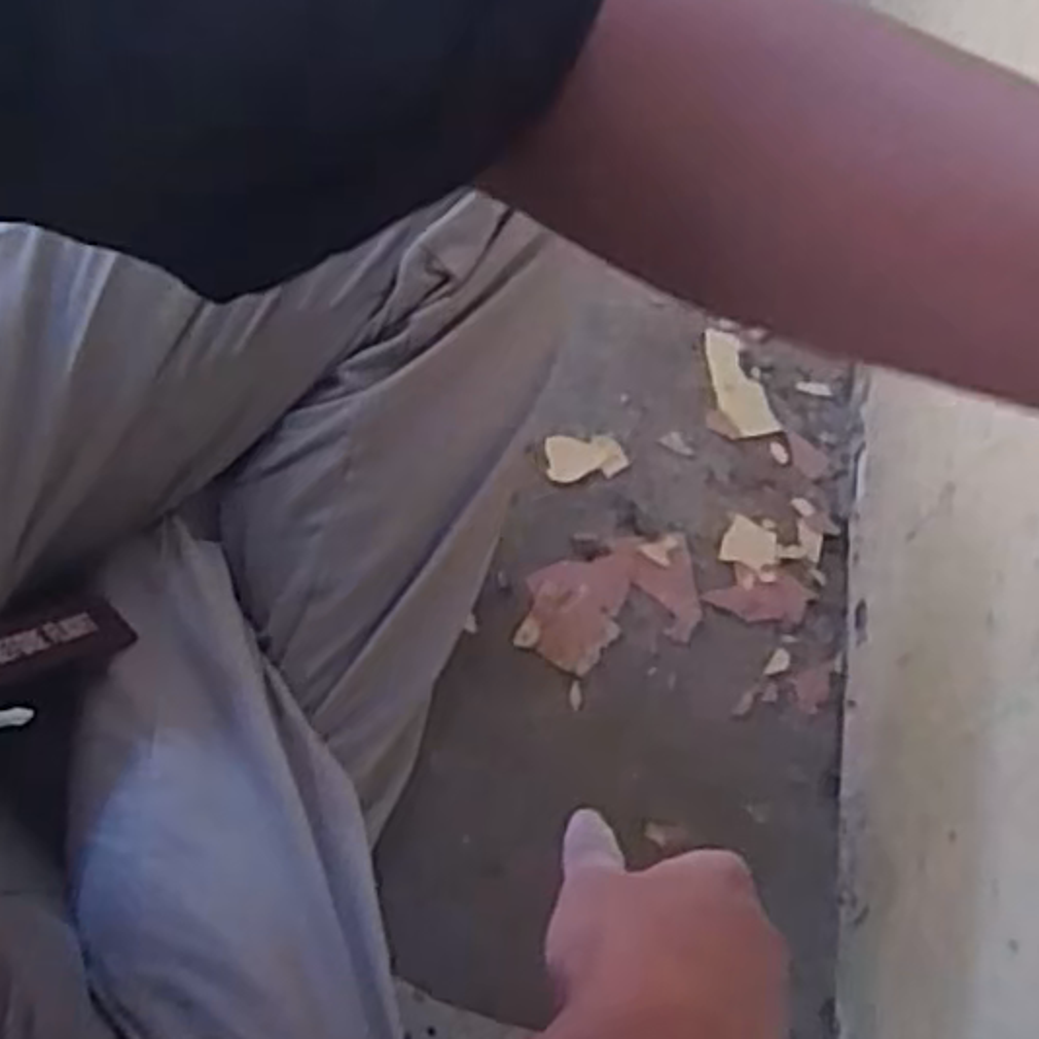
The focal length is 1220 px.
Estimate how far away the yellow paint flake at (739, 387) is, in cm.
82.6
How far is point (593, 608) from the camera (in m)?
0.753
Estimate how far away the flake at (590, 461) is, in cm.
79.7
